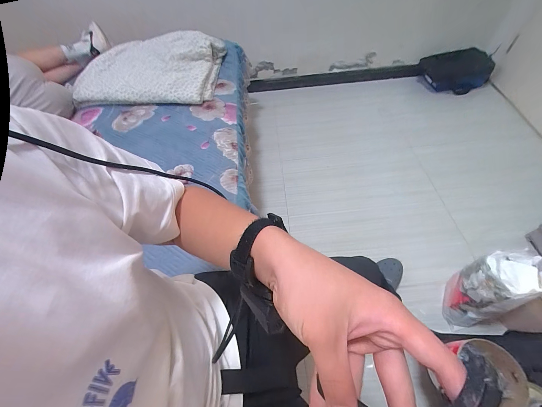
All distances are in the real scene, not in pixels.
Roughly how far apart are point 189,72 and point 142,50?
0.941 ft

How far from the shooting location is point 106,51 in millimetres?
1115

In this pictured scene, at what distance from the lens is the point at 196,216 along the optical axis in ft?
0.982

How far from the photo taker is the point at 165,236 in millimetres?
300

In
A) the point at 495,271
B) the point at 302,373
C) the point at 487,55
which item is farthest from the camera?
the point at 487,55

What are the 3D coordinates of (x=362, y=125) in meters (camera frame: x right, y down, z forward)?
(0.568, -0.485, 1.484)

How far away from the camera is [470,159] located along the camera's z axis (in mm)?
1228

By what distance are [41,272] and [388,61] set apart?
1885 millimetres

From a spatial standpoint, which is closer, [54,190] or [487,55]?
[54,190]

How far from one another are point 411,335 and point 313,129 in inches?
57.43

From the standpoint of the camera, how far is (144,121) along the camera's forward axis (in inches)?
34.89

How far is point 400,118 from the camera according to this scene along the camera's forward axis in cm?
143.1

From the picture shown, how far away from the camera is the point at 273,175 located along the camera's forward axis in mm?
1315

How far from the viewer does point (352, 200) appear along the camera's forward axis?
1.236 m

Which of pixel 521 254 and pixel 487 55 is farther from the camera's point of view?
pixel 487 55

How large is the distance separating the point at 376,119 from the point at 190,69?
111.6 cm

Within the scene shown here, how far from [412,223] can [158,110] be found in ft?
3.927

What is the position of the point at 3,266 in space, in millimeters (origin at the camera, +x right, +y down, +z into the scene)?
(-169, 40, 150)

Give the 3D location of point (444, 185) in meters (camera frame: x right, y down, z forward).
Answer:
(0.846, -0.088, 1.163)

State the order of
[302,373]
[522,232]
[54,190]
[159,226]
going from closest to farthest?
1. [54,190]
2. [159,226]
3. [302,373]
4. [522,232]

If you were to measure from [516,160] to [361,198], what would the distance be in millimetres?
867

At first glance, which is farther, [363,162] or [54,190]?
[363,162]

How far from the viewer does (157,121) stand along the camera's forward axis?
887mm
